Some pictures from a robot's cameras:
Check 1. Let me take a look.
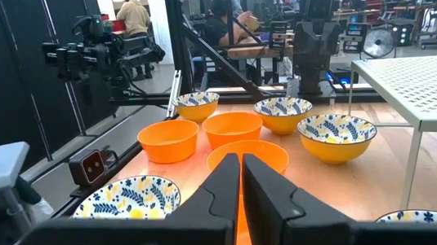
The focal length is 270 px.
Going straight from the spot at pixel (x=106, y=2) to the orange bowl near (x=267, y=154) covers 3.1m.
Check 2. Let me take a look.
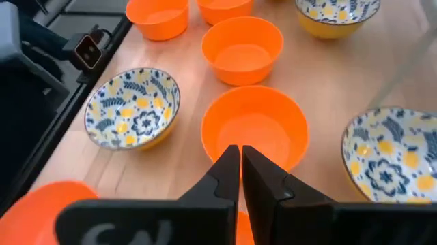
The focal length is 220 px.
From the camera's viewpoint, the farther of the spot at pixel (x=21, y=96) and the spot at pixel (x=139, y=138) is the spot at pixel (x=21, y=96).
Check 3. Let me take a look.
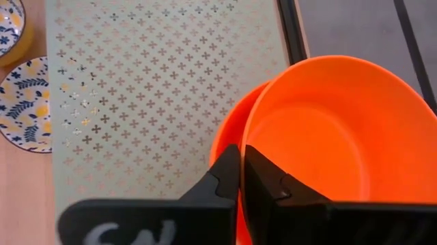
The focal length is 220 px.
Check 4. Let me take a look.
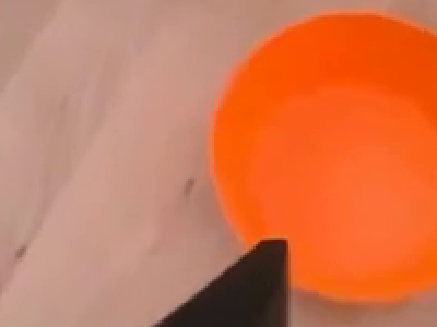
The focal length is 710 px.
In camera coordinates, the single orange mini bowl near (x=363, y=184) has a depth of 0.3m.
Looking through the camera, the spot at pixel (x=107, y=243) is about 0.3m away.
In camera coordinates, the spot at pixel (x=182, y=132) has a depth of 0.3m.
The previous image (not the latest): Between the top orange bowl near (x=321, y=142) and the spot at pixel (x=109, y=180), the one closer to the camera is the top orange bowl near (x=321, y=142).
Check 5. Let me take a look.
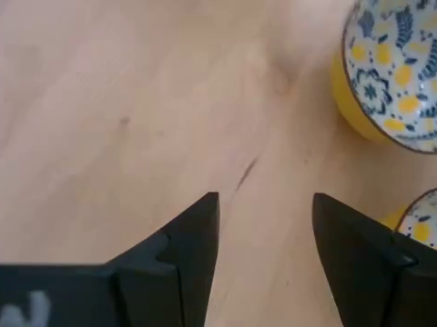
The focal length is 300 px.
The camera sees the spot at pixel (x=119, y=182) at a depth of 0.2m.
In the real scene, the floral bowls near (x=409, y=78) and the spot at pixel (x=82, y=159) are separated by 0.3m, point to point.
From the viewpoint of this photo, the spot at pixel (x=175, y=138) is 0.2m away.
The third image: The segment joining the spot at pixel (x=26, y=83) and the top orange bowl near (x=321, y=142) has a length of 0.3m.
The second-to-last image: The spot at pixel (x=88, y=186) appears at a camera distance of 0.3m.
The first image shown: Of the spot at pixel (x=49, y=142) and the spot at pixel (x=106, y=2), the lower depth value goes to the spot at pixel (x=49, y=142).
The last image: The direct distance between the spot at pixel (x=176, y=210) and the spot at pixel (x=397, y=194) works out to 0.2m.
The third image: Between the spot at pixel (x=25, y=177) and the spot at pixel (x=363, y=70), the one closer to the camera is the spot at pixel (x=363, y=70).
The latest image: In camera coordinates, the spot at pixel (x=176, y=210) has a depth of 0.2m.
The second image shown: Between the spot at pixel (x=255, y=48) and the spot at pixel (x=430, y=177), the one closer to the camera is the spot at pixel (x=430, y=177).
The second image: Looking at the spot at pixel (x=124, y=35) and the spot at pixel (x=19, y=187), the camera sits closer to the spot at pixel (x=19, y=187).
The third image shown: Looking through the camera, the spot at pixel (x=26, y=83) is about 0.3m away.
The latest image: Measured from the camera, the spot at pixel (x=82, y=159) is 0.2m away.
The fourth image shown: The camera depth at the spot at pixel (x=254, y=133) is 0.3m.
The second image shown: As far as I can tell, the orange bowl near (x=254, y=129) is 0.3m from the camera.
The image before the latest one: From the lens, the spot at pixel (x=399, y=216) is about 0.3m away.
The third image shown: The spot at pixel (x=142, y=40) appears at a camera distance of 0.2m.
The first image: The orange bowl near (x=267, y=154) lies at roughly 0.4m from the camera.
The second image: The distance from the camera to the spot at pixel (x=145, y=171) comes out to 0.3m.
